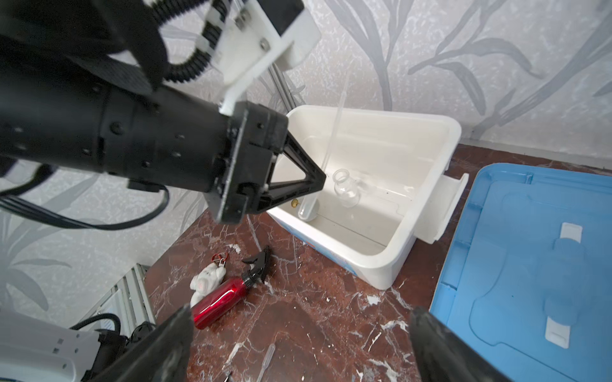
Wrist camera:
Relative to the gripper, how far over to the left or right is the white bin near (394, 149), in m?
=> right: 0.176 m
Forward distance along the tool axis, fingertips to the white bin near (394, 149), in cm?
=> 31.4 cm
